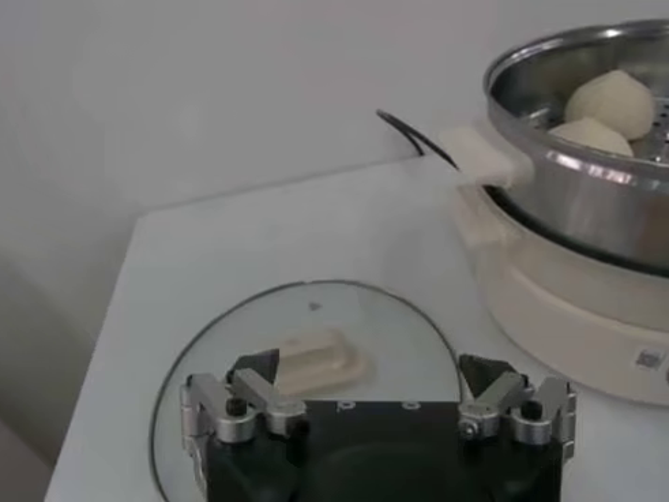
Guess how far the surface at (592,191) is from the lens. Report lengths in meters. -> The surface at (592,191) sits 0.270 m from the camera.
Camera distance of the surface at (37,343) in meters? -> Seen from the camera, the surface at (37,343) lies at a depth of 0.776 m.
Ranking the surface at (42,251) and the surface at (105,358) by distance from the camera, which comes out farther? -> For the surface at (42,251) versus the surface at (105,358), the deeper object is the surface at (42,251).
